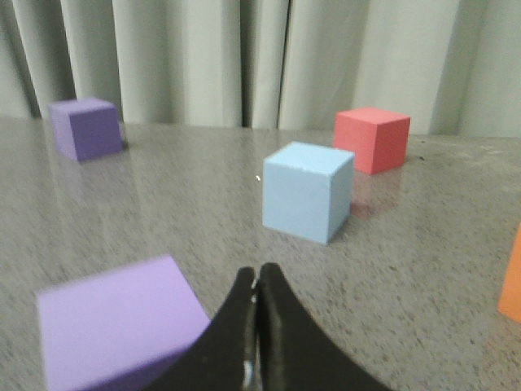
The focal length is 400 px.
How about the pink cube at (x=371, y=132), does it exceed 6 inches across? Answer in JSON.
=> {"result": false}
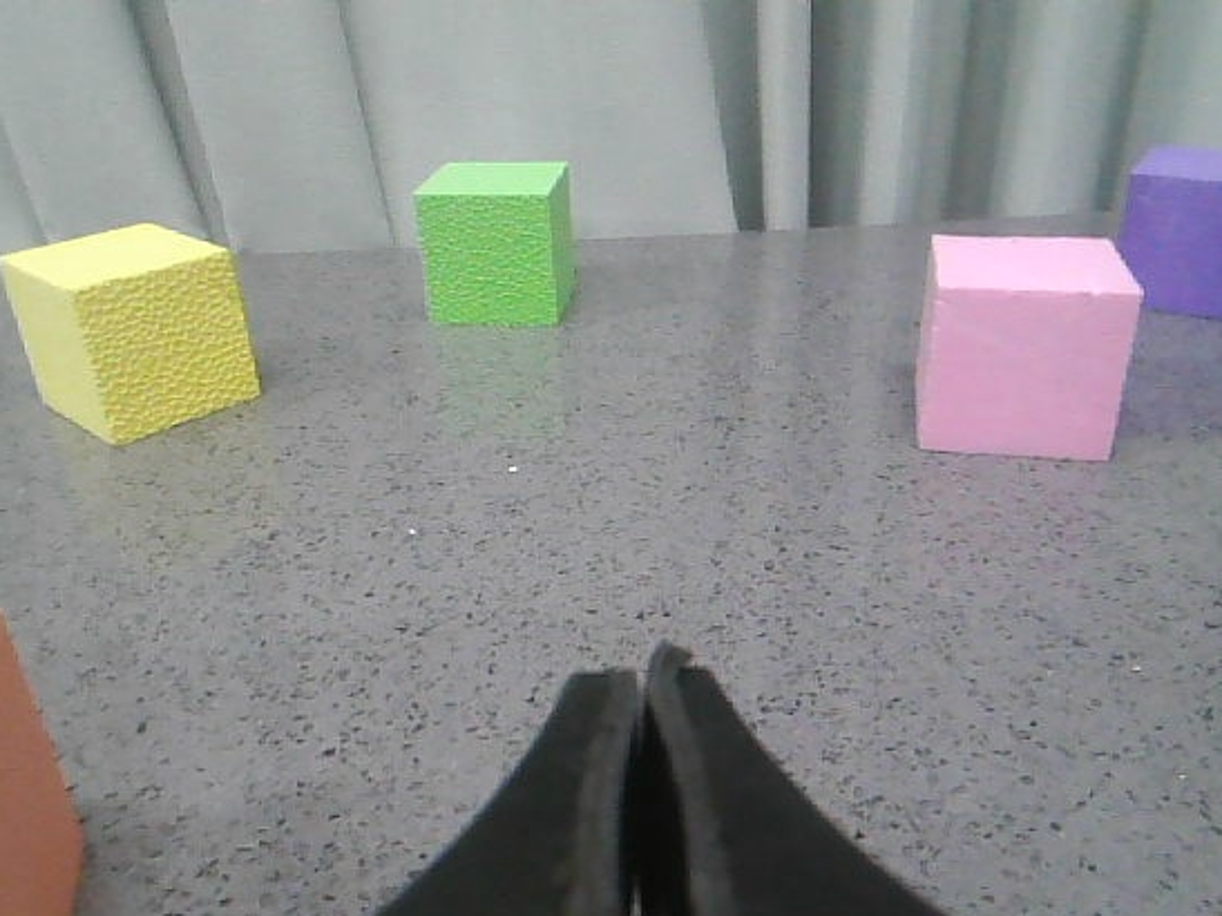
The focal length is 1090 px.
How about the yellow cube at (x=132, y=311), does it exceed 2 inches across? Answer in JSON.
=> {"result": true}
